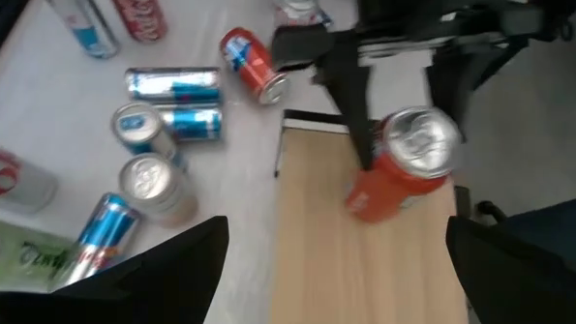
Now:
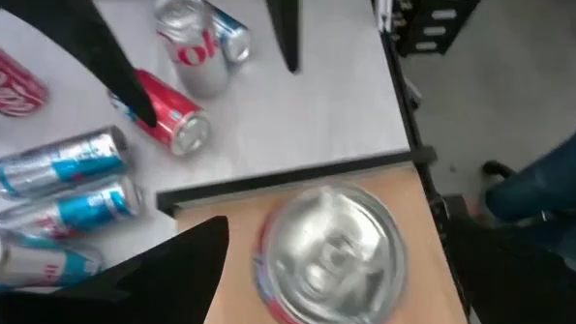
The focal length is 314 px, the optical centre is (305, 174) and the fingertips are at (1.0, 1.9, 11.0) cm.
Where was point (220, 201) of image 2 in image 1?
[313, 129]
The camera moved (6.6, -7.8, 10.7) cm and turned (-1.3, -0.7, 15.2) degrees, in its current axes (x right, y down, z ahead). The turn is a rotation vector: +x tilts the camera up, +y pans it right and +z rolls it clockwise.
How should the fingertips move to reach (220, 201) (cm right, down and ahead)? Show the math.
In image 1: (313, 129)
Lens distortion: small
Corrected for the turn = (313, 129) rotated by (1.3, 0.7, -15.2) degrees = (304, 121)
Shift in x = 304 - 220 = 84 px
Pixels from centre = 304 - 305 = -1 px
Depth = (focal length * move right - pixels from centre * move ahead) / shift = (314 * 6.6 - (-1) * 10.7) / 84 = (2072.4 - (-10.7)) / 84 = 2083.1 / 84 = 24.8 cm
Right of the camera = (x - centre x) * depth / focal length = (220 - 305) * 24.8 / 314 = -6.7 cm
Down from the camera = (y - centre y) * depth / focal length = (201 - 174) * 24.8 / 314 = 2.1 cm
Offset = (right, down, depth) - fingertips = (-6.7, 2.1, 24.8) - (1.0, 1.9, 11.0) = (-7.7, 0.2, 13.8) cm
Would the fingertips close on that exact spot? no
